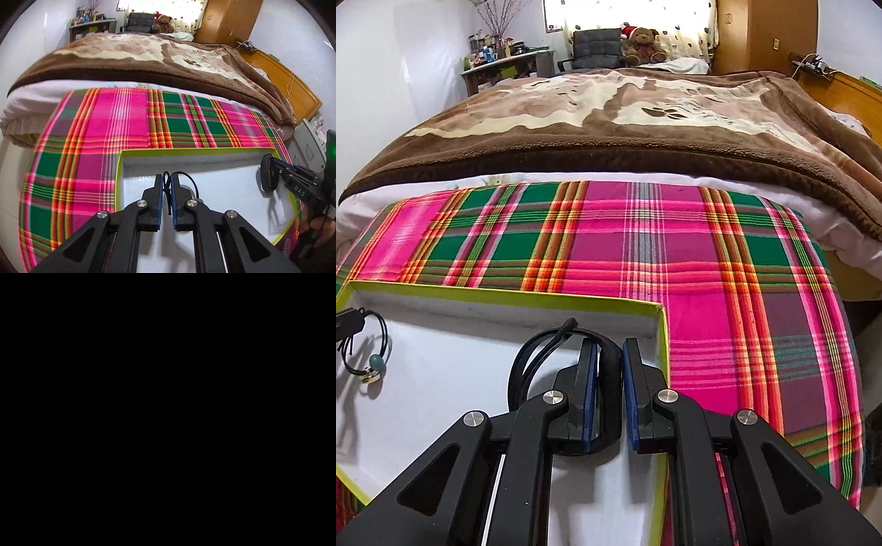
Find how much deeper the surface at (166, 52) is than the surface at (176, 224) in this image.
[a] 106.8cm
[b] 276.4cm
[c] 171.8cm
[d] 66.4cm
d
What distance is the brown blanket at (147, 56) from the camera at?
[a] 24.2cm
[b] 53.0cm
b
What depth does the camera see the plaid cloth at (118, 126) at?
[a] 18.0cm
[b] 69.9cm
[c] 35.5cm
a
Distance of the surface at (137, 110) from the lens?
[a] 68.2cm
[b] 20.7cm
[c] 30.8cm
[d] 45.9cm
b
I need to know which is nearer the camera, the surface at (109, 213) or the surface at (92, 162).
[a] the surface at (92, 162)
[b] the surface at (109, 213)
b
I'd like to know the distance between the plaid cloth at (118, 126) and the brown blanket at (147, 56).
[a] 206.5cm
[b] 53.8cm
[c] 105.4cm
b
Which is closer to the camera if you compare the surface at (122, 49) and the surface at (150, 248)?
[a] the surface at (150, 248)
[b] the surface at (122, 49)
a
